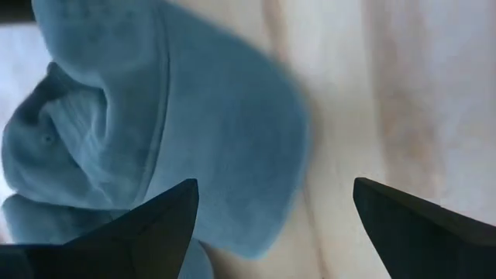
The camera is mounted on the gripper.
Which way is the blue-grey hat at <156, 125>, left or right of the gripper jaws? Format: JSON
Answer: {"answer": "left"}
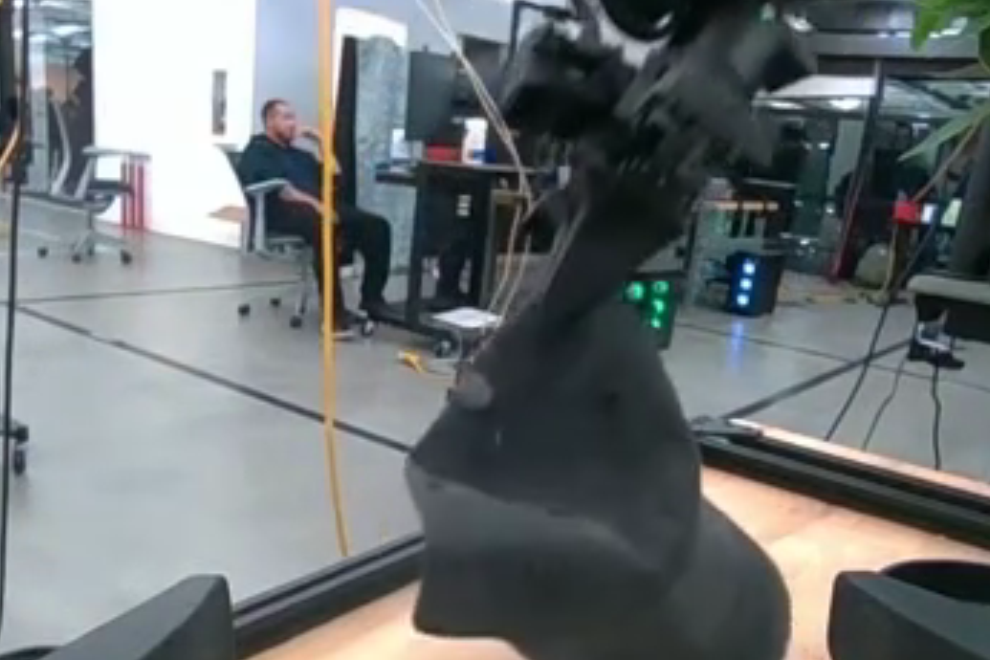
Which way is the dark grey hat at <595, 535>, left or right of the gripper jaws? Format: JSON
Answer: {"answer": "right"}
